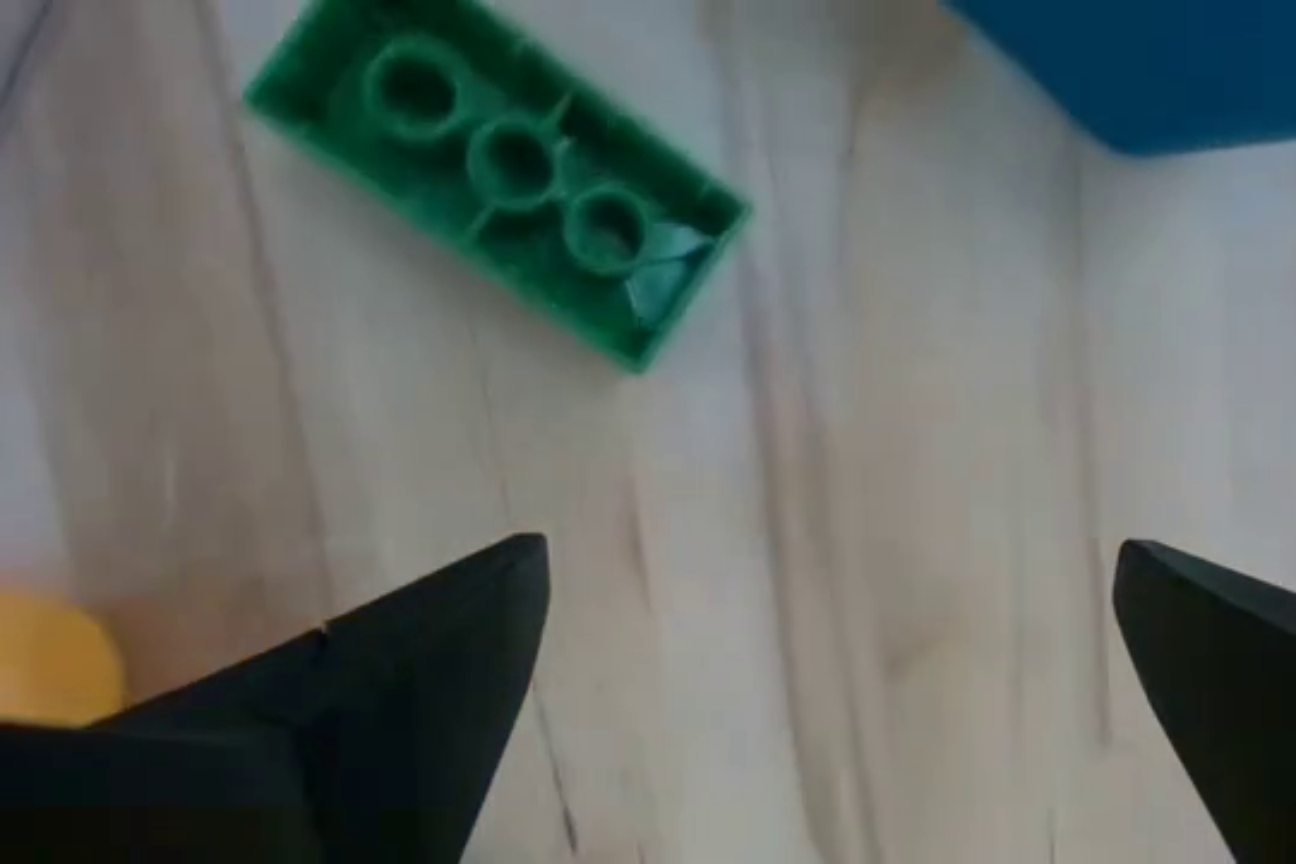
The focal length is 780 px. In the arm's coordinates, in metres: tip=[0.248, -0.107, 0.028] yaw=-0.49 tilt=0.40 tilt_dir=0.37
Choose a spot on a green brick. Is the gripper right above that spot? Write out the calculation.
Green brick: pixel (495, 171)
Spot straight below the gripper: (759, 521)
Gap right in the picture ≈ -0.046 m
Gap up in the picture ≈ 0.057 m
Picture right, in the arm's axes = (cos(yaw), sin(yaw)) = (cos(-0.49), sin(-0.49)) = (0.882, -0.471)
Picture up, in the arm's axes = (-sin(yaw), cos(yaw)) = (0.471, 0.882)
Move = gap right · picture right + gap up · picture up = -0.046 · (0.882, -0.471) + 0.057 · (0.471, 0.882) = (-0.014, 0.072) m
Goal = tip + move = (0.248, -0.107) + (-0.014, 0.072) = (0.234, -0.035) m
Length of the move = √((-0.014)² + 0.072²) = 0.073 m
Lined up (within 0.02 m)? 0.073 ≥ 0.02, so no
